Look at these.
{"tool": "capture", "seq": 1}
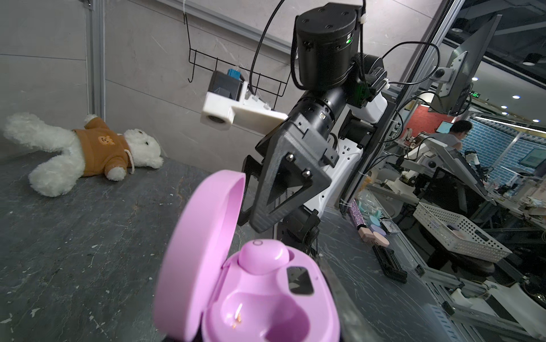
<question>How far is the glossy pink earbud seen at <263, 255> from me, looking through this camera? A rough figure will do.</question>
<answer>About 8 centimeters.</answer>
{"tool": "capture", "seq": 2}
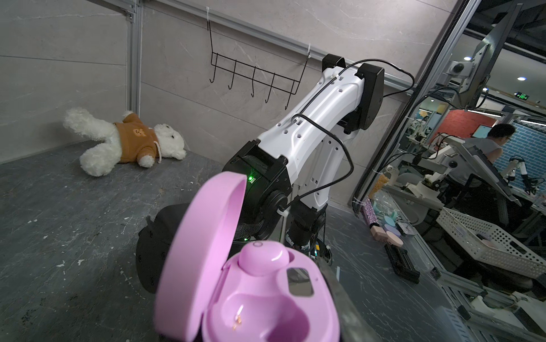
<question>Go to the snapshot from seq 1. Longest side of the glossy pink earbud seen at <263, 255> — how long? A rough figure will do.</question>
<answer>About 2 centimeters.</answer>
